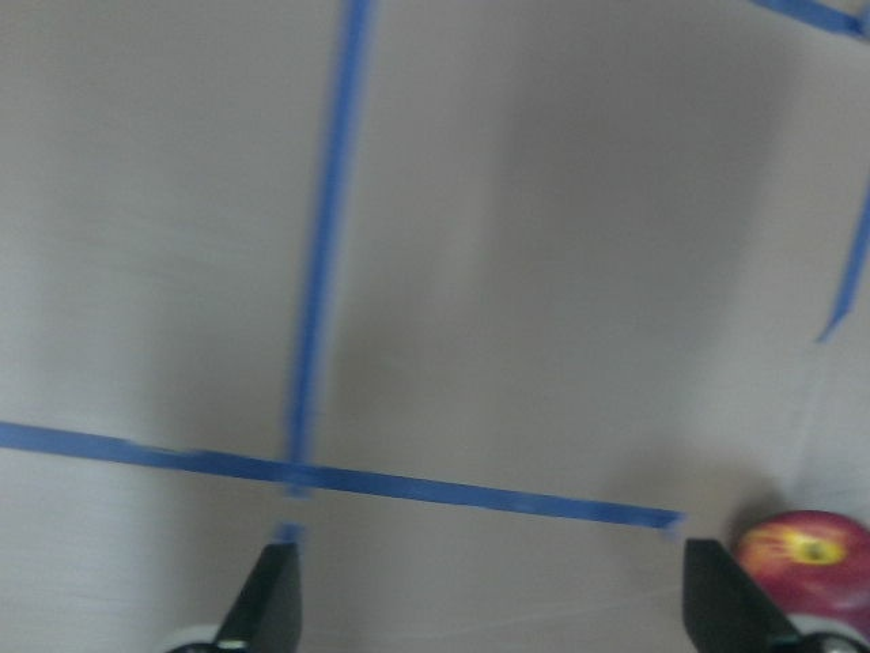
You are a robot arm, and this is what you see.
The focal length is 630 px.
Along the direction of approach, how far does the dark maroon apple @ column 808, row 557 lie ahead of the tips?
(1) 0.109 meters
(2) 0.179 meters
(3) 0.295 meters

1

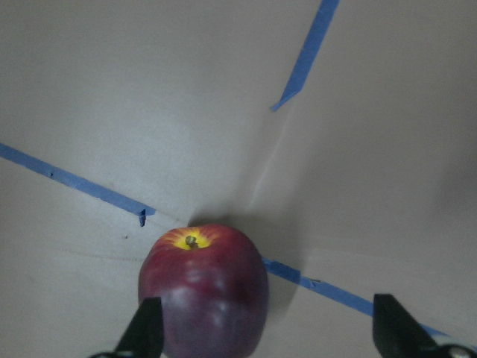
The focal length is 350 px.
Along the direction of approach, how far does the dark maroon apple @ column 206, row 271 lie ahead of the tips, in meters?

0.025 meters

